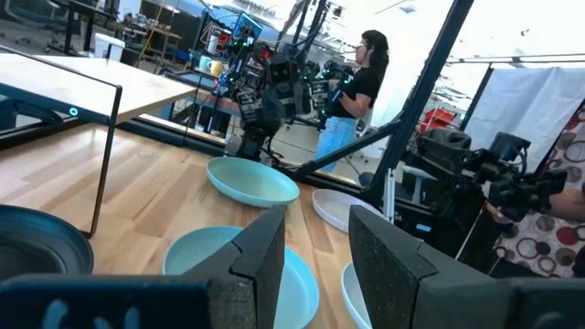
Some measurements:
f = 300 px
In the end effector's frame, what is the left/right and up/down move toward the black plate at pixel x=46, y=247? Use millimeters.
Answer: 259 left; 120 down
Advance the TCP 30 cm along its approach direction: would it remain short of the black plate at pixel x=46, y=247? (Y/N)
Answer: N
